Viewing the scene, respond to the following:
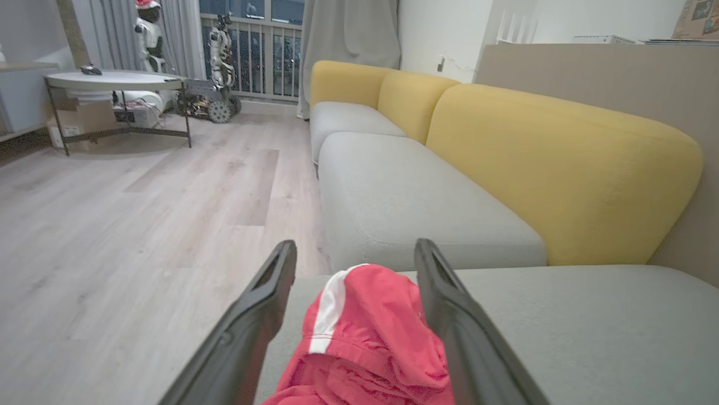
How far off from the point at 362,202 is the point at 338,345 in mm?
611

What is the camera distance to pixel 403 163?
1.227m

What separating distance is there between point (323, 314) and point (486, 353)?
0.261 m

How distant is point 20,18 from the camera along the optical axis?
181.4 centimetres

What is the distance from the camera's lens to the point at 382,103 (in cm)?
258.9

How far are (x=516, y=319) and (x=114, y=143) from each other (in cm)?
257.3

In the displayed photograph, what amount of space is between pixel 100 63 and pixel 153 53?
44.7cm

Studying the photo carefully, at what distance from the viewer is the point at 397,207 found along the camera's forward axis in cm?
85.3

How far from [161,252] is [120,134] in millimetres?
1494

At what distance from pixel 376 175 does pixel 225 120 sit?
7.960 feet

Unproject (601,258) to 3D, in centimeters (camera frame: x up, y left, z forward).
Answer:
(-14.6, -63.2, 78.8)

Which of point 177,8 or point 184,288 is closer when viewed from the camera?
point 184,288

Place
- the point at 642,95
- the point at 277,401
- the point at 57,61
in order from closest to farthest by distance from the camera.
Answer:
the point at 277,401
the point at 642,95
the point at 57,61

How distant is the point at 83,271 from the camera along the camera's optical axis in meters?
0.961

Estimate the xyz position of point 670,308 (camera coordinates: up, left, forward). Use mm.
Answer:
(-211, -622, 592)

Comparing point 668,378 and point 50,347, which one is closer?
point 668,378

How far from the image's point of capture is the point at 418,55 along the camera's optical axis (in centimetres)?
268.4

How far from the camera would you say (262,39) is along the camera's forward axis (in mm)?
3400

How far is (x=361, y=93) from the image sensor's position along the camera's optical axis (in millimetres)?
2718

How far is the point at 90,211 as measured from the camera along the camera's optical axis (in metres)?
1.278

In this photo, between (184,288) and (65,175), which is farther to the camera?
(65,175)

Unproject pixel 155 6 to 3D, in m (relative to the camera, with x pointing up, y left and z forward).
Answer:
(1.775, 1.847, 2.620)

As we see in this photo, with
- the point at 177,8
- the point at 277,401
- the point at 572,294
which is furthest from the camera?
the point at 177,8
